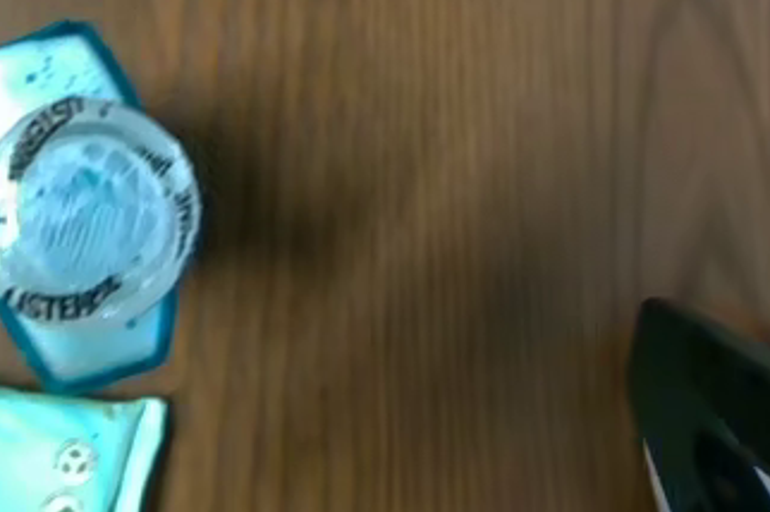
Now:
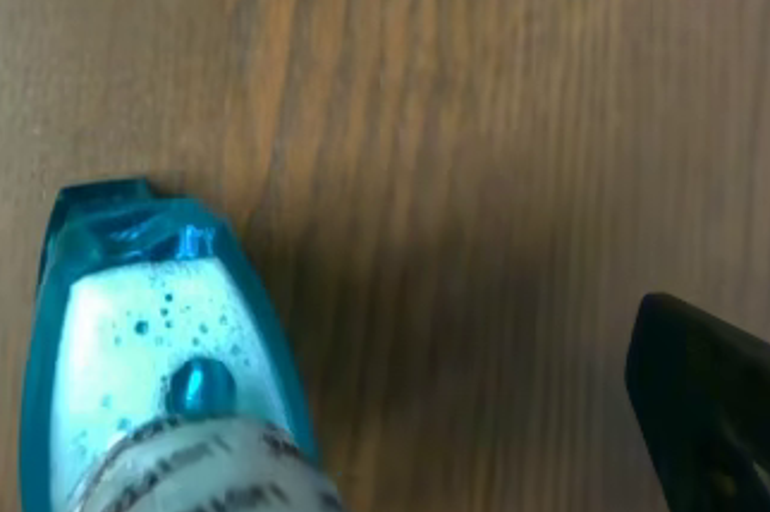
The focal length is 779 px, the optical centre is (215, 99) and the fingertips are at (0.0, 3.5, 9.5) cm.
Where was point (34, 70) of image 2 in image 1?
out of view
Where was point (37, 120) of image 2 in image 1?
out of view
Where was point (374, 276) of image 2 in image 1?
[274, 149]
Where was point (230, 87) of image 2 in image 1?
[139, 3]
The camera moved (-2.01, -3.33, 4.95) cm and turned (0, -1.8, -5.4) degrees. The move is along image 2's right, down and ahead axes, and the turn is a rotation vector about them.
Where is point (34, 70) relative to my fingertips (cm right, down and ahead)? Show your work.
In image 1: out of view, so can't triangulate
Estimated depth ≈ 22.2 cm
Right of the camera = (x - centre x) · depth / focal length = (34 - 215) · 22.2 / 779 = -5.2 cm
Down from the camera = (y - centre y) · depth / focal length = (70 - 99) · 22.2 / 779 = -0.8 cm
Offset = (right, down, depth) - fingertips = (-5.2, -0.8, 22.2) - (0.0, 3.5, 9.5) = (-5.2, -4.3, 12.7) cm
Would the fingertips close on that exact spot? no
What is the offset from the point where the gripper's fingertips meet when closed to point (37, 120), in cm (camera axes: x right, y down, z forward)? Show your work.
In image 1: out of view, so can't triangulate
Estimated depth ≈ 22.2 cm
Right of the camera = (x - centre x) · depth / focal length = (37 - 215) · 22.2 / 779 = -5.1 cm
Down from the camera = (y - centre y) · depth / focal length = (120 - 99) · 22.2 / 779 = 0.6 cm
Offset = (right, down, depth) - fingertips = (-5.1, 0.6, 22.2) - (0.0, 3.5, 9.5) = (-5.1, -2.9, 12.7) cm
Would the fingertips close on that exact spot? no
